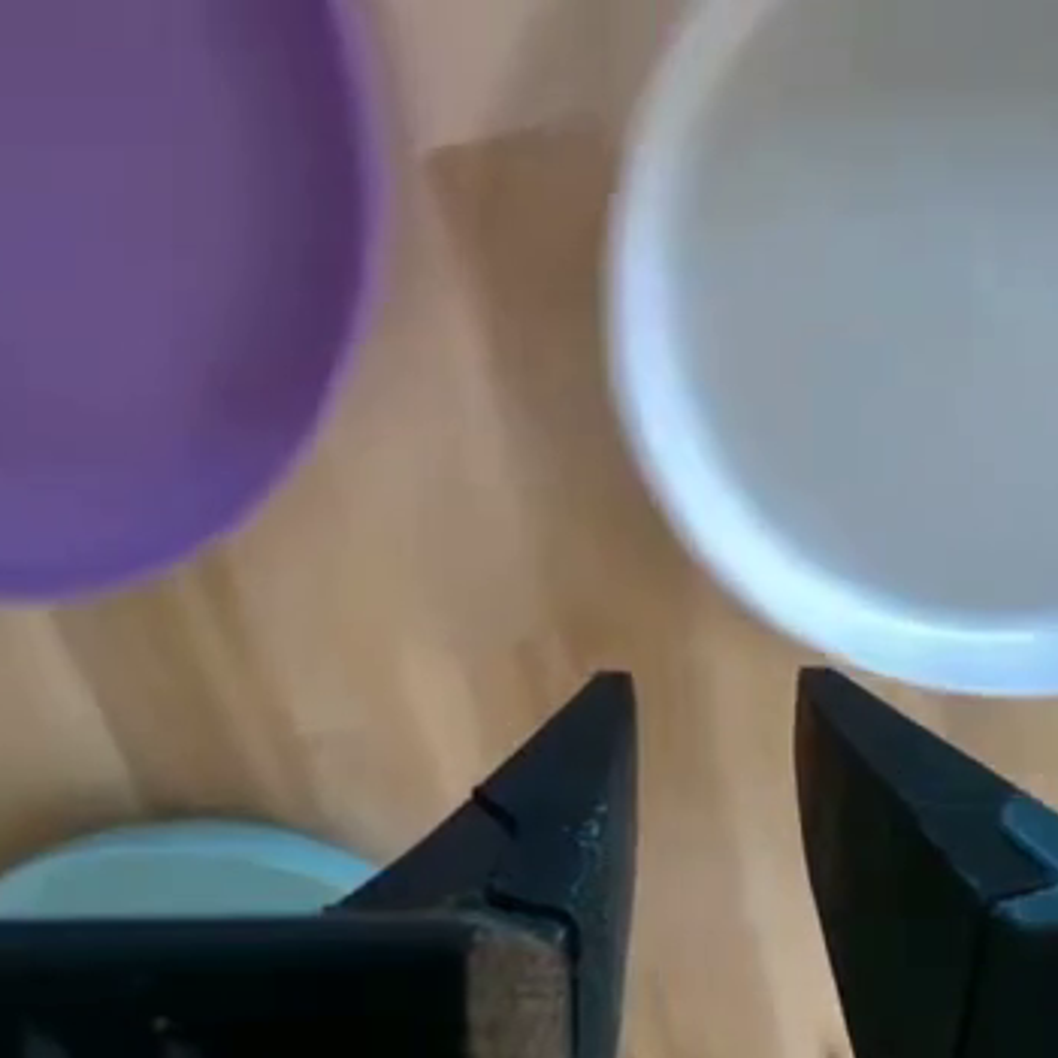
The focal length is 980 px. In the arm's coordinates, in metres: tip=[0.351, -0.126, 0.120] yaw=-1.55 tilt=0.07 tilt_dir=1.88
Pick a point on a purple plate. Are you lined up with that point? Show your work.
Purple plate: pixel (13, 207)
Going straight down, the gripper lands at: (709, 426)
Gap right in the image ≈ -0.152 m
Gap up in the image ≈ 0.047 m
Image right, in the arm's axes = (cos(yaw), sin(yaw)) = (cos(-1.55), sin(-1.55)) = (0.021, -1.000)
Image up, in the arm's axes = (-sin(yaw), cos(yaw)) = (1.000, 0.021)
Move = gap right · image right + gap up · image up = -0.152 · (0.021, -1.000) + 0.047 · (1.000, 0.021) = (0.044, 0.153) m
New position = tip + move = (0.351, -0.126) + (0.044, 0.153) = (0.395, 0.027) m
Length of the move = √(0.044² + 0.153²) = 0.159 m
Lined up (within 0.02 m)? 0.159 ≥ 0.02, so no
